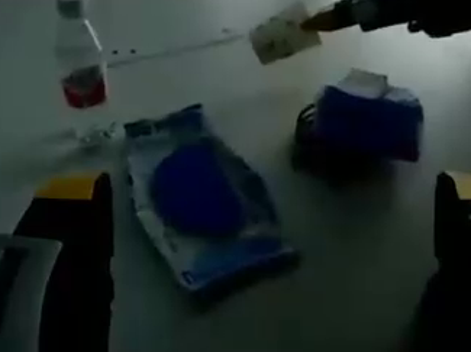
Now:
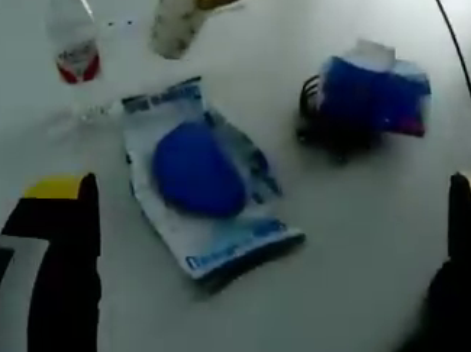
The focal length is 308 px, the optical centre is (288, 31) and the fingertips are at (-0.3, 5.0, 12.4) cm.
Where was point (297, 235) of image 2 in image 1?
[291, 253]
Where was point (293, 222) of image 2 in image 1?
[288, 241]
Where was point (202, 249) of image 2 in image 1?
[198, 266]
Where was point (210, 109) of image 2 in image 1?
[210, 134]
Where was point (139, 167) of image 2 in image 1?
[140, 188]
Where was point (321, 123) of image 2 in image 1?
[315, 149]
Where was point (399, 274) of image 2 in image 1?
[392, 289]
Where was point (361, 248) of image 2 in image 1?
[355, 266]
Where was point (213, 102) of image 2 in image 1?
[213, 127]
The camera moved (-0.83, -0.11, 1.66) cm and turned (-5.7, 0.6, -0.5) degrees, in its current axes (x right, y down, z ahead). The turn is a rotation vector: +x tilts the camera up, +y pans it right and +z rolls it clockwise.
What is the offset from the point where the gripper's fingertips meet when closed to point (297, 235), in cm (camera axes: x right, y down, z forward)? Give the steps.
Same point in image 1: (291, 253)
Lens distortion: too large to triangulate
Depth by eye ≈ 22.1 cm
Right of the camera ≈ 0.8 cm
Down from the camera ≈ 17.3 cm
Offset = (right, down, depth) - fingertips = (0.8, 17.3, 22.1) - (-0.3, 5.0, 12.4) = (1.1, 12.3, 9.7) cm
Between the fingers? no
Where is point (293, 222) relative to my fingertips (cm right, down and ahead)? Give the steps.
Same point in image 1: (288, 241)
Lens distortion: too large to triangulate
Depth by eye ≈ 23.8 cm
Right of the camera ≈ 0.5 cm
Down from the camera ≈ 17.1 cm
Offset = (right, down, depth) - fingertips = (0.5, 17.1, 23.8) - (-0.3, 5.0, 12.4) = (0.8, 12.1, 11.4) cm
Between the fingers? no
